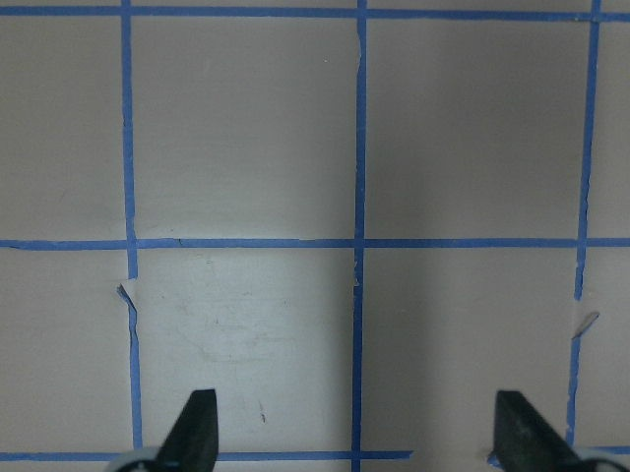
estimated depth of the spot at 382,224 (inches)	19.2
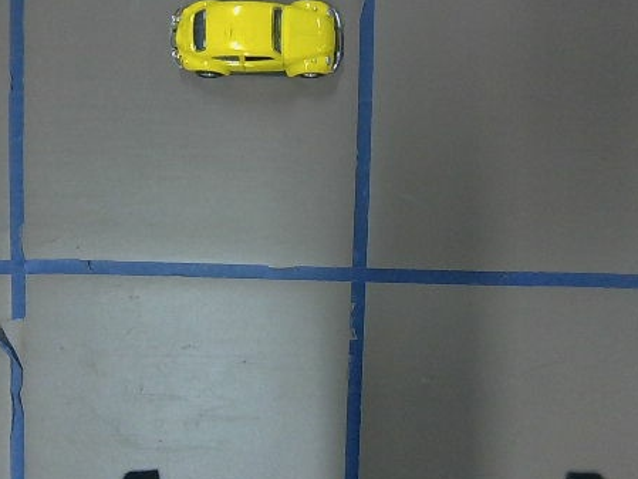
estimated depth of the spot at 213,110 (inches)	18.1
